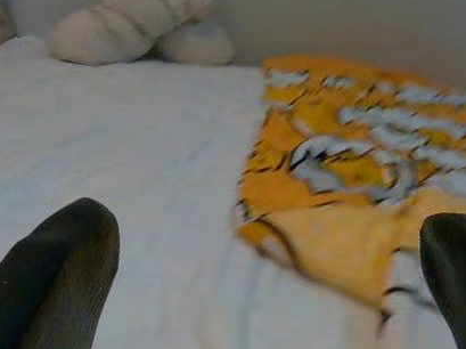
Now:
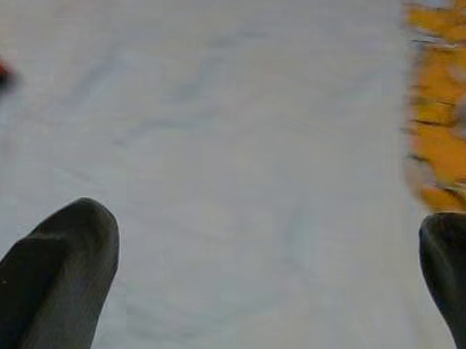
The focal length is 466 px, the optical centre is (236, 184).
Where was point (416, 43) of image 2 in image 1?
[264, 111]
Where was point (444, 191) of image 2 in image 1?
[261, 224]
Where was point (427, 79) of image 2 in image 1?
[266, 135]
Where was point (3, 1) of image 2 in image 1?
out of view
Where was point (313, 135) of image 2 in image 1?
[133, 202]
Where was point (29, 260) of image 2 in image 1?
on the gripper
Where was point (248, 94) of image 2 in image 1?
[71, 180]
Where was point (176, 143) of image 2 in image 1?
out of view
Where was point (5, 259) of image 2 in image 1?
on the gripper
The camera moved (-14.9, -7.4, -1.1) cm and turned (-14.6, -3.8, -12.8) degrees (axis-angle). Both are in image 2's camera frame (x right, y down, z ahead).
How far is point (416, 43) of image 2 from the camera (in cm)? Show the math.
Same point in image 1: (264, 111)
Lens distortion: small
With the camera's turn undone = (264, 111) rotated by (14.6, 3.8, 12.8) degrees = (329, -6)
Shift in x = 329 - 416 = -87 px
Pixels from centre = 329 - 236 = 93 px
Depth = (focal length × move right - pixels from centre × move ahead) / shift = (466 × (-14.9) - 93 × (-1.1)) / (-87) = (-6943.4 - (-102.3)) / (-87) = -6841.1 / (-87) = 78.6 cm
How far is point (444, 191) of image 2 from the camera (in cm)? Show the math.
Same point in image 1: (261, 224)
Lens distortion: small
With the camera's turn undone = (261, 224) rotated by (14.6, 3.8, 12.8) degrees = (296, 113)
Shift in x = 296 - 444 = -148 px
Pixels from centre = 296 - 236 = 60 px
Depth = (focal length × move right - pixels from centre × move ahead) / shift = (466 × (-14.9) - 60 × (-1.1)) / (-148) = (-6943.4 - (-66)) / (-148) = -6877.4 / (-148) = 46.5 cm
